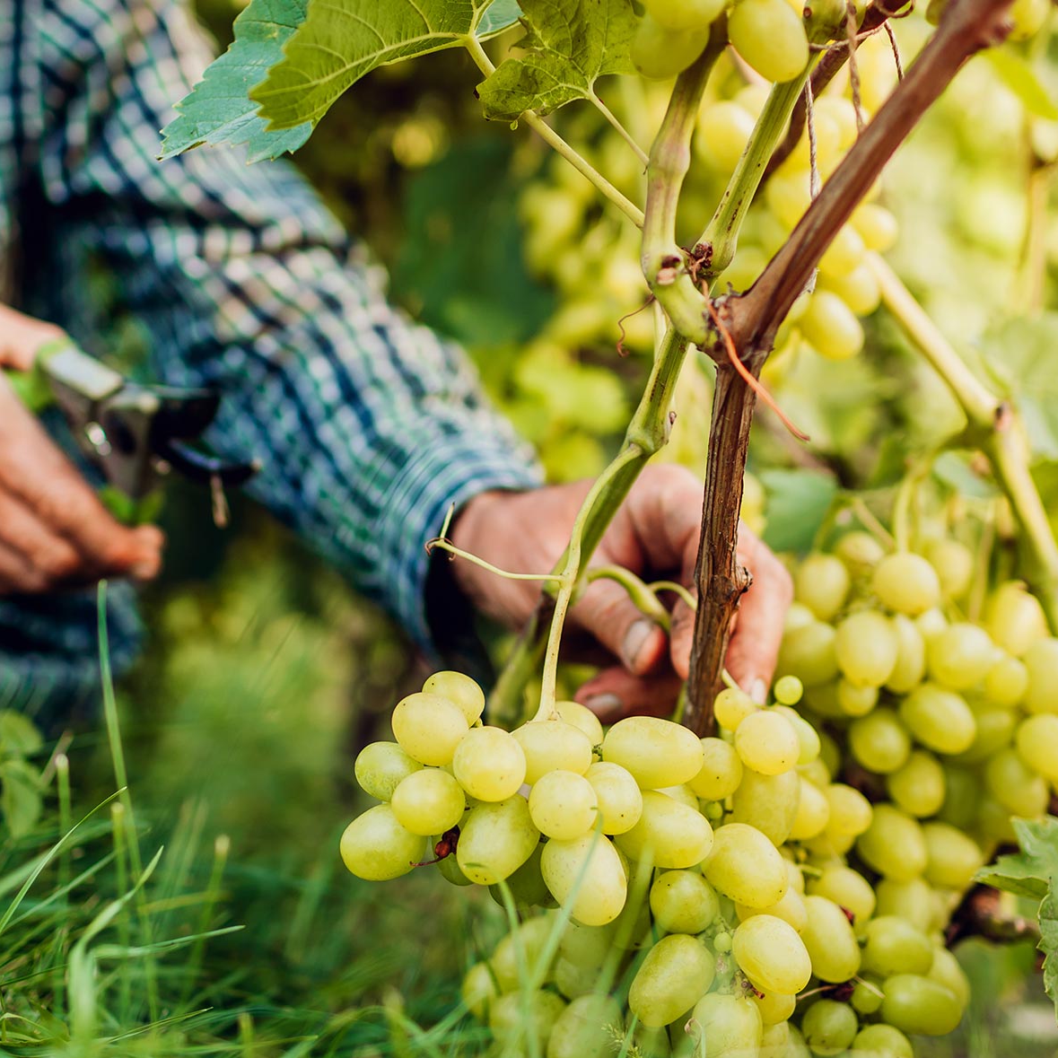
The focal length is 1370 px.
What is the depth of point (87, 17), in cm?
69.9
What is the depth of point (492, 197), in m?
0.731
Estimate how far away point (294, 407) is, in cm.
68.1
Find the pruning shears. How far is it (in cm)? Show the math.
Position in the image: (129, 429)
Endpoints: (32, 364), (223, 492)
Apparent size = √((223 − 32)² + (492 − 364)²) = 230 px
Actual size ≈ 9.9 cm
Depth = focal length × actual size ÷ apparent size = 1370 × 9.9 ÷ 230 = 59.0 cm
